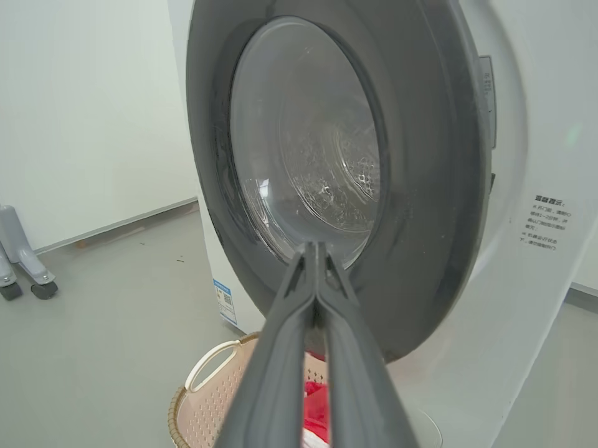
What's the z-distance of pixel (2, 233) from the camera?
About 842 mm.

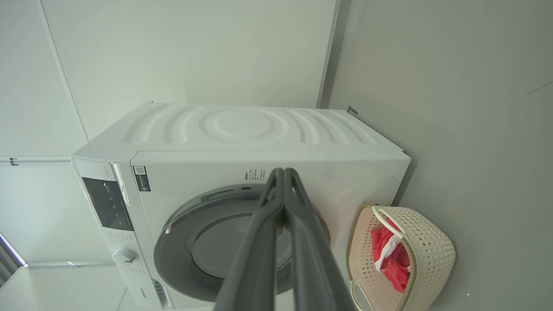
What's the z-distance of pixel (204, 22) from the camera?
About 821 mm.

